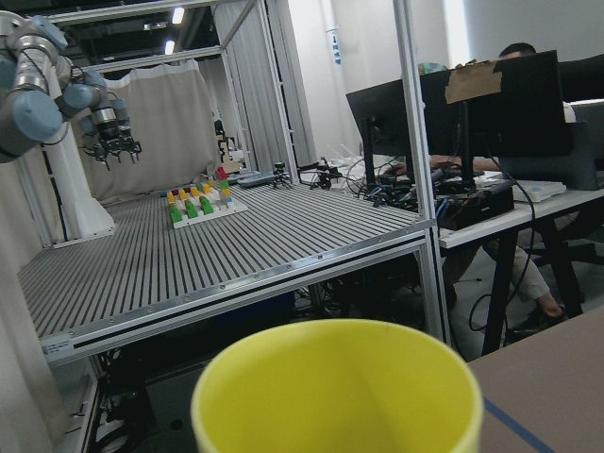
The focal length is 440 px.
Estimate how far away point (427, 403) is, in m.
0.128
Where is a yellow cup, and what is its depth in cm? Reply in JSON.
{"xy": [330, 386], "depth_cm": 14.9}
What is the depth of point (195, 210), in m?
1.731
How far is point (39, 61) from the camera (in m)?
1.252
